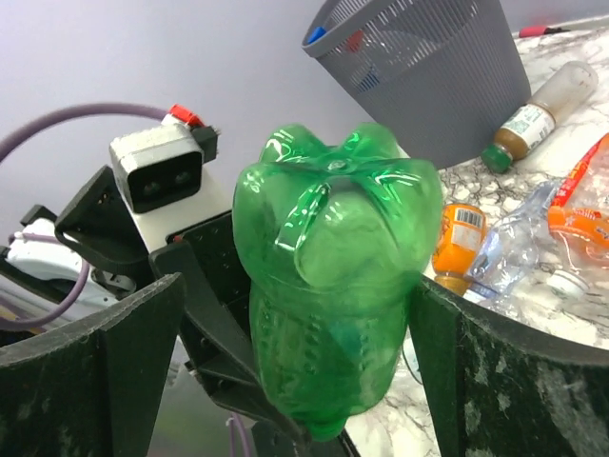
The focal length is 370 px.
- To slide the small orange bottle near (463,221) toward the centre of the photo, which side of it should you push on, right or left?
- Right
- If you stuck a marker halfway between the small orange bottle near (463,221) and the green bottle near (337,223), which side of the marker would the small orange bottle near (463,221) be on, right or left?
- Right
